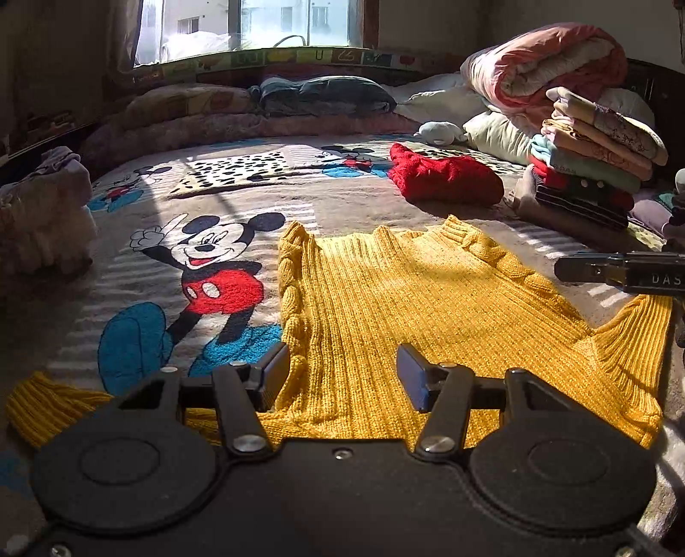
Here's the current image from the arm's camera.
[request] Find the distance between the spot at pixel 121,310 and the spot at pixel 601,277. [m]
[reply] 0.42
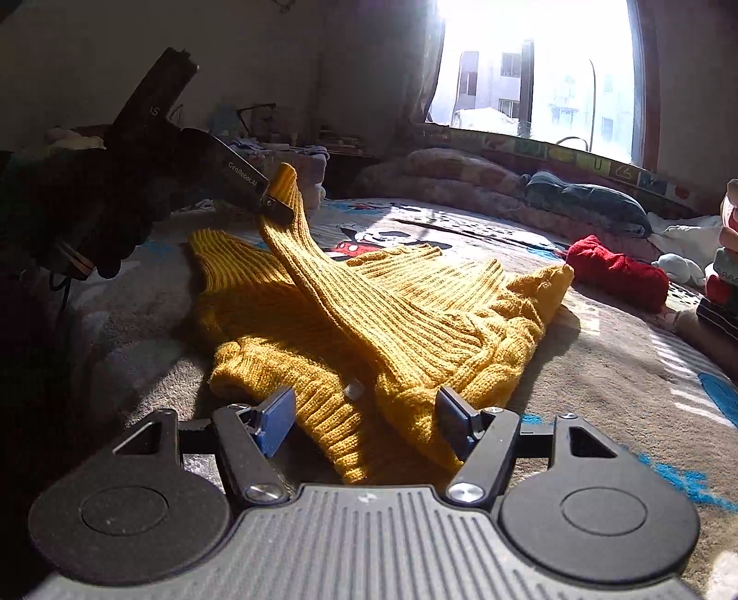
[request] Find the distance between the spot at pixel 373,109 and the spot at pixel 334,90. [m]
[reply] 0.37
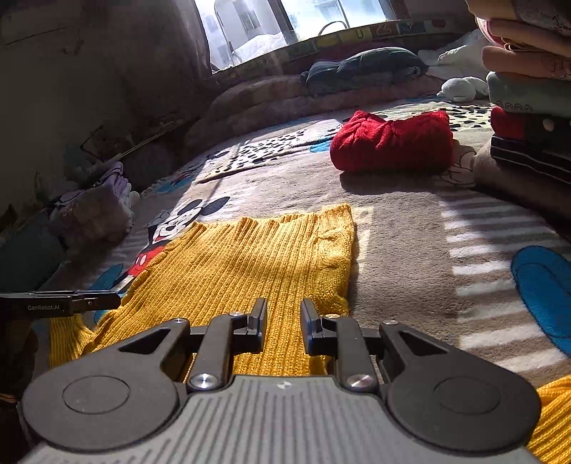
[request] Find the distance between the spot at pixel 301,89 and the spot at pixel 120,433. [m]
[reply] 1.35
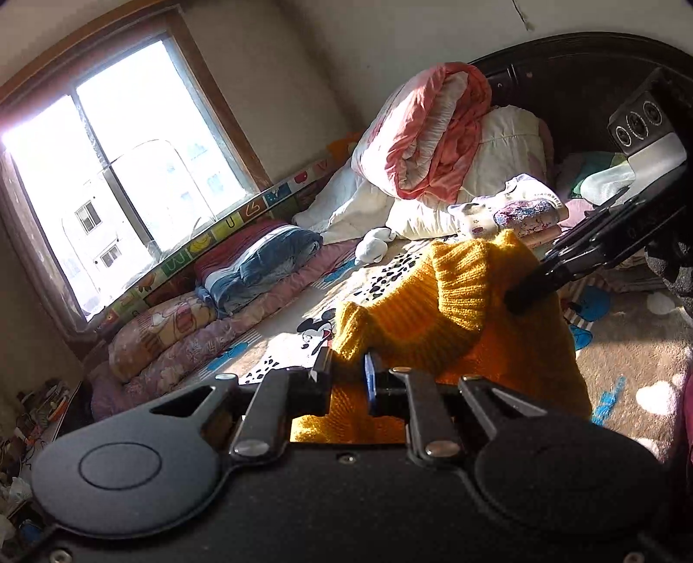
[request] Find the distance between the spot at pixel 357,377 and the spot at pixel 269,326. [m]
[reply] 1.14
